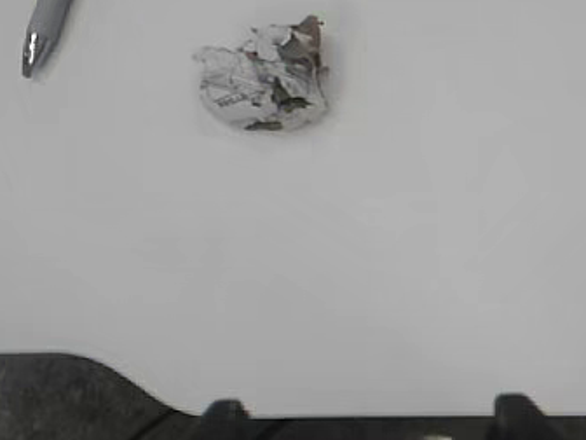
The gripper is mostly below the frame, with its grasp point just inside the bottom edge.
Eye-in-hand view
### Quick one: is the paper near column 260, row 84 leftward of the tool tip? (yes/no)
Yes.

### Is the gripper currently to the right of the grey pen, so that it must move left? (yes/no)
Yes.

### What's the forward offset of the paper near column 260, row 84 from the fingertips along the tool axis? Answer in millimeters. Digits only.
202

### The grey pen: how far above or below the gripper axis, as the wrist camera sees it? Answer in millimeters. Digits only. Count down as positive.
-13

